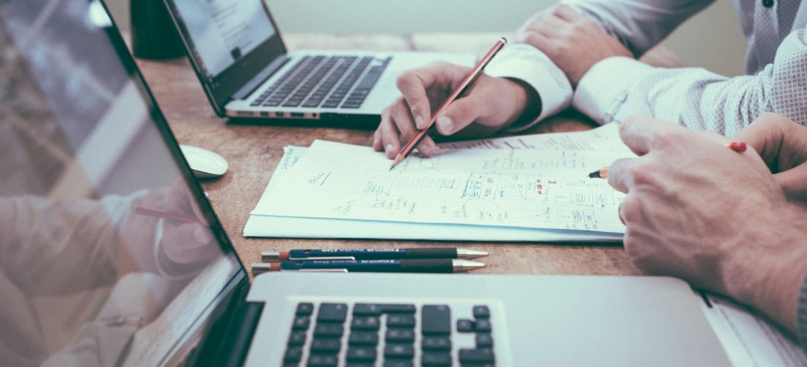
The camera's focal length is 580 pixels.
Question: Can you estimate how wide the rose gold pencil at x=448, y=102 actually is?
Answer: approx. 0.6 centimeters

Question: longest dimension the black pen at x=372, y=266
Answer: approx. 14.0 centimeters

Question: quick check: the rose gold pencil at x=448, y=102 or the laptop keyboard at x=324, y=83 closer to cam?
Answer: the rose gold pencil

